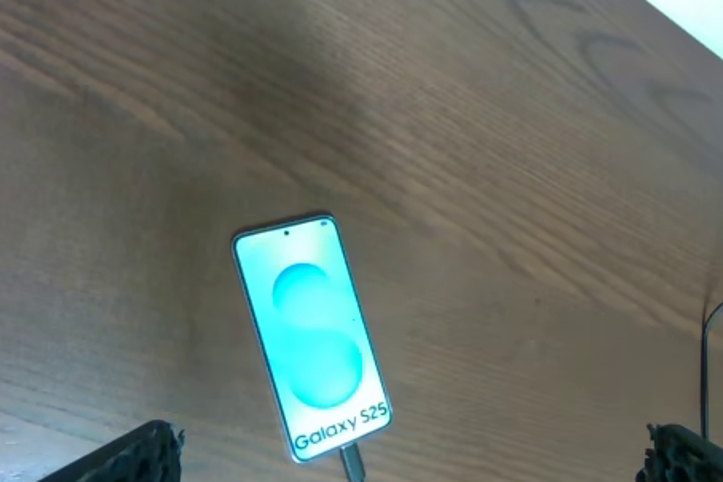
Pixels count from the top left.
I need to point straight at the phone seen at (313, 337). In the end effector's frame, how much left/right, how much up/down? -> Left by 6.2 cm, down by 11.0 cm
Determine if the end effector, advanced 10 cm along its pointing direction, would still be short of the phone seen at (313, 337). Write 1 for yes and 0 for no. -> 1
